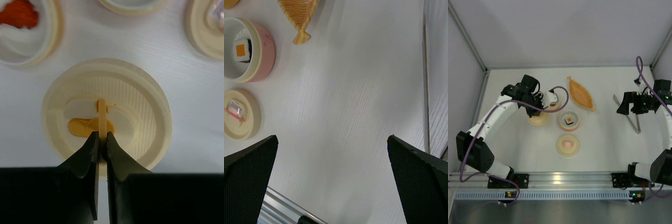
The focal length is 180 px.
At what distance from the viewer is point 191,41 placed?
0.254m

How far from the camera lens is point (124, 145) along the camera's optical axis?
0.537 ft

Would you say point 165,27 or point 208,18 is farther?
point 165,27

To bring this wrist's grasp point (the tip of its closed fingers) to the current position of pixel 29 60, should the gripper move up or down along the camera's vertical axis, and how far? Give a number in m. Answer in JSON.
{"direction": "up", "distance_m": 0.087}

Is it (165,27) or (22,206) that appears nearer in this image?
(22,206)

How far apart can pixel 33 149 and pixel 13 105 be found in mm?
96

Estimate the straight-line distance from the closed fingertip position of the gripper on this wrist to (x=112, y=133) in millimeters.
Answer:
13

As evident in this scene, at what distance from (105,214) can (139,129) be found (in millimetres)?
334

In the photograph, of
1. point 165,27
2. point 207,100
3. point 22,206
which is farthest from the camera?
point 207,100

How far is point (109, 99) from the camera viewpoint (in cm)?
15.0

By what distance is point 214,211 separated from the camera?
0.030 metres

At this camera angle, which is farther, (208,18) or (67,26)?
(67,26)

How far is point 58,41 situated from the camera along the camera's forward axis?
0.266m

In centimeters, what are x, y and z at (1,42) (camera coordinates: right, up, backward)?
(-16.3, 10.4, -25.9)

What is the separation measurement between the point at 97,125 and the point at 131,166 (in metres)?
0.075

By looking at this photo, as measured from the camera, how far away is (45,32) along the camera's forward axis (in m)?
0.252

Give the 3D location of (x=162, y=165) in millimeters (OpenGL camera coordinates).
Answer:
(94, -99, -345)

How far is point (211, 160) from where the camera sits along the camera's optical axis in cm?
33.6

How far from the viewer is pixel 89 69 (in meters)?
0.141

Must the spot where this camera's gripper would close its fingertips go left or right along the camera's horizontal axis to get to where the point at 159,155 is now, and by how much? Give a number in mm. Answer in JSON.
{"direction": "right", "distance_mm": 50}

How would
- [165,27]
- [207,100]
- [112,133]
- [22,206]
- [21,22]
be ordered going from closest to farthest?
[22,206] → [112,133] → [21,22] → [165,27] → [207,100]

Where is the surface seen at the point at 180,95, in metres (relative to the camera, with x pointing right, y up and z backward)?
(0.108, 0.027, -0.292)

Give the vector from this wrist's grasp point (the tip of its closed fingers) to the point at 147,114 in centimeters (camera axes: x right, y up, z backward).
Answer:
(3.7, 1.7, -0.3)

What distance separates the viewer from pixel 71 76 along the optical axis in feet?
0.482

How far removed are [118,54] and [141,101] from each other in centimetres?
14.9

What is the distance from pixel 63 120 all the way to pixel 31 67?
6.60 inches

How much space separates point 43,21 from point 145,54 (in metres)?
0.152
